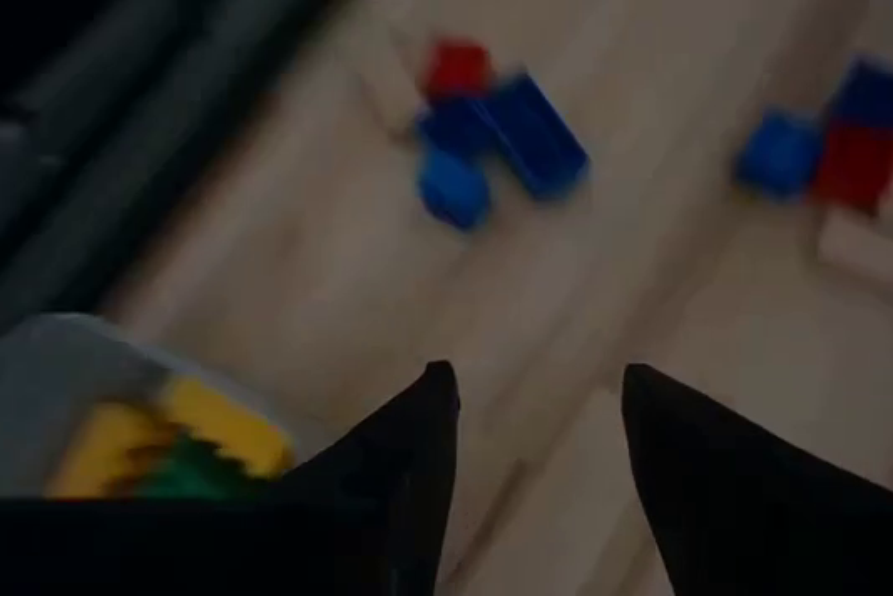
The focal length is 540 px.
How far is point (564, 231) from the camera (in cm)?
29.0
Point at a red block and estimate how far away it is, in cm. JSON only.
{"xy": [860, 163], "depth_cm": 26.1}
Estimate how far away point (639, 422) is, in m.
0.097
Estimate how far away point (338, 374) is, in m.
0.283
